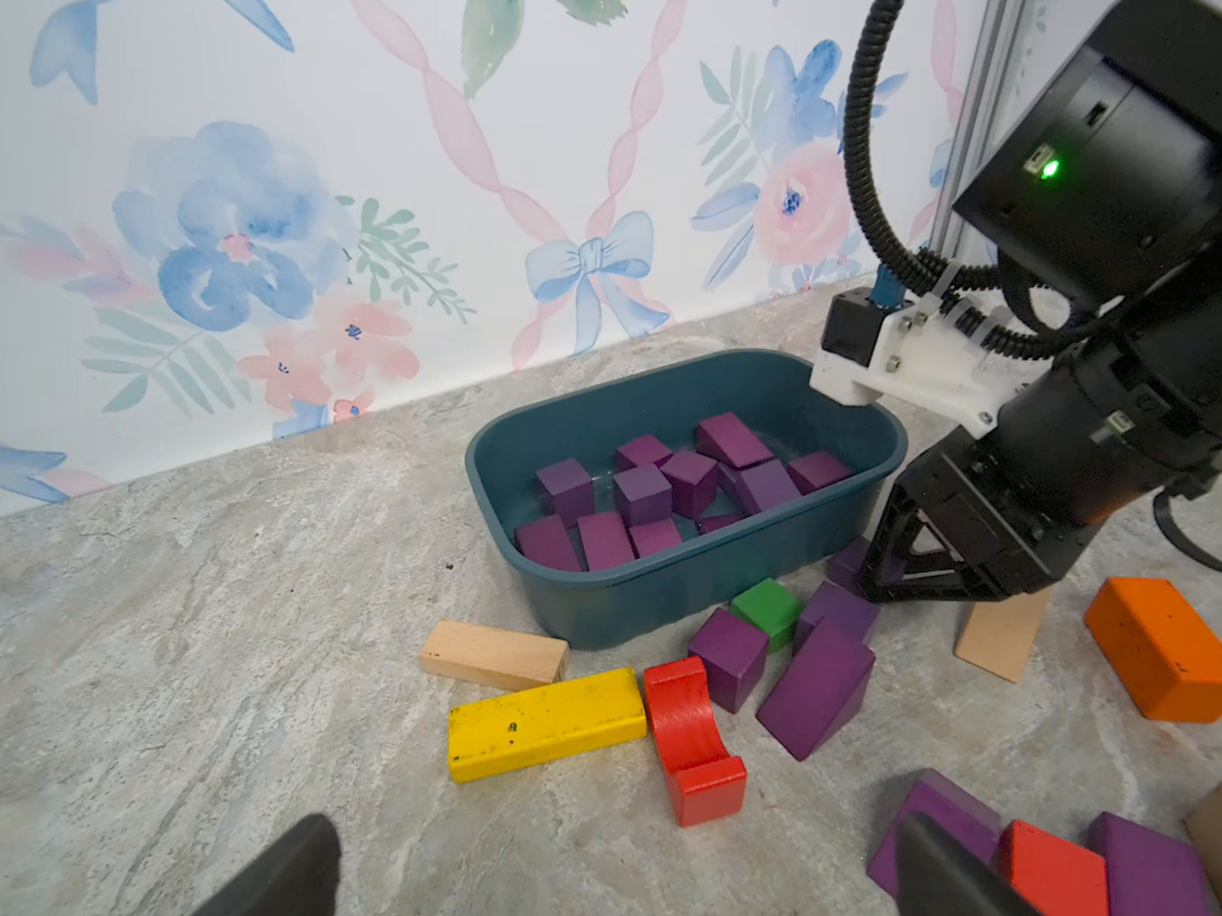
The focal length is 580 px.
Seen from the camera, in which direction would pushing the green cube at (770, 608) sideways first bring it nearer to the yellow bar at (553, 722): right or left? left
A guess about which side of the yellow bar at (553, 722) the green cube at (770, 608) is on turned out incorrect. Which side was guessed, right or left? left
